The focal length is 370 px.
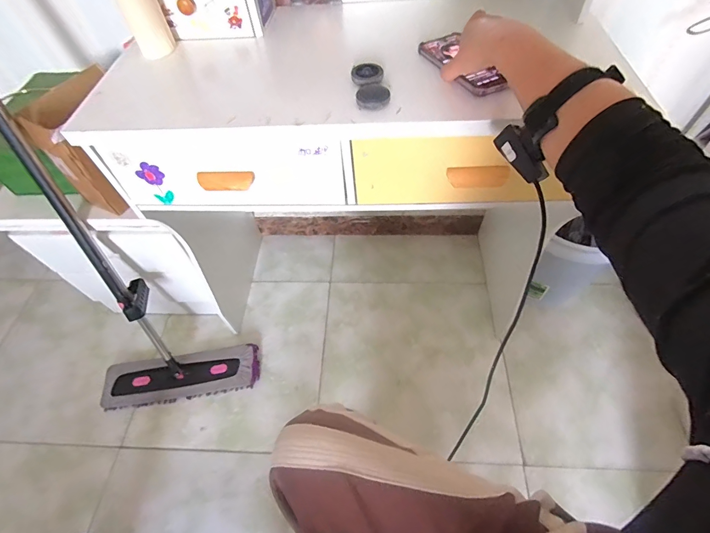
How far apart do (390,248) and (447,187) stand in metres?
0.657

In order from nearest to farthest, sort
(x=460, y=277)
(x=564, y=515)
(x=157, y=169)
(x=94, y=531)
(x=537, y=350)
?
(x=564, y=515) < (x=157, y=169) < (x=94, y=531) < (x=537, y=350) < (x=460, y=277)

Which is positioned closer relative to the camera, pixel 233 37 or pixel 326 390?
pixel 233 37

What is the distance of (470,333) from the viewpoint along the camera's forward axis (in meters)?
1.029

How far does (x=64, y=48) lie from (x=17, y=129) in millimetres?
306

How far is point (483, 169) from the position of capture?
0.533 meters

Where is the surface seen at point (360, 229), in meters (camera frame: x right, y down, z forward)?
(0.018, -0.126, 1.230)

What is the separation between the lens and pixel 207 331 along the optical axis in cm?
109.7

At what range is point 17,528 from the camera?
2.634 ft

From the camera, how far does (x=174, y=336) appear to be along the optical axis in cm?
109.7

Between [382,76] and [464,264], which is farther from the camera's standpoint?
[464,264]

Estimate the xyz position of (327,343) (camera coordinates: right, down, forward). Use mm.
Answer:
(-80, 221, 1051)

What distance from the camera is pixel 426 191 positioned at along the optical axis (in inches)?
22.76

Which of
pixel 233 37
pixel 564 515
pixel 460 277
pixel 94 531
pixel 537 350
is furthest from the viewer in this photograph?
pixel 460 277

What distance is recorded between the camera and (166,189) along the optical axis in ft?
1.961

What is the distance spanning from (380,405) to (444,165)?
25.41 inches

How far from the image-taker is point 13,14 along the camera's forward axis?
2.427ft

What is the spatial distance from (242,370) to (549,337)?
33.90 inches

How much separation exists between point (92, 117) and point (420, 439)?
0.932m

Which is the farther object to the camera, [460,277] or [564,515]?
[460,277]

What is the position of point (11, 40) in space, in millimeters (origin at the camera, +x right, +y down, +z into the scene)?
(-731, -482, 778)

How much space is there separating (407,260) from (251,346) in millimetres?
553

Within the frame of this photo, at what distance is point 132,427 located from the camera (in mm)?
937
